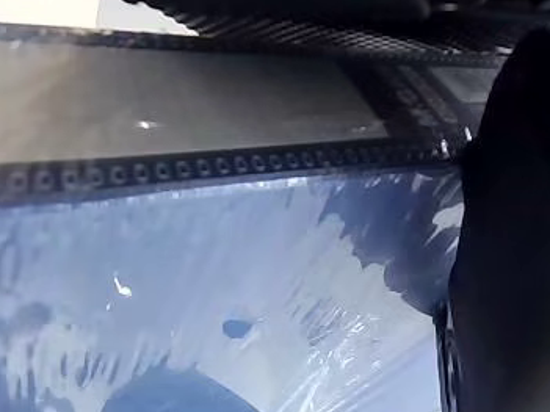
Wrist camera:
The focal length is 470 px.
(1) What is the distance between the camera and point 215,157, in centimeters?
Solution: About 6 cm.
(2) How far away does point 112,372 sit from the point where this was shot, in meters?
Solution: I'd estimate 0.08 m.
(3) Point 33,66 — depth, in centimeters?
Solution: It's 8 cm away.
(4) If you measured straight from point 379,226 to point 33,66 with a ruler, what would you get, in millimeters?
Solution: Straight line: 56 mm.
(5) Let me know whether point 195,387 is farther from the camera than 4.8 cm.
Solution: yep
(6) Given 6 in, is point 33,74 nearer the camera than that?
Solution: yep
